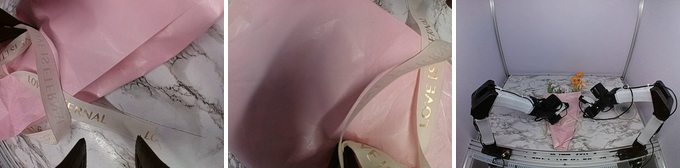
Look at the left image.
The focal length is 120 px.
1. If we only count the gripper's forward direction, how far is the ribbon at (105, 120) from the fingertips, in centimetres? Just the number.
3.7
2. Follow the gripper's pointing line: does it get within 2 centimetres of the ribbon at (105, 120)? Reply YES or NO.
YES
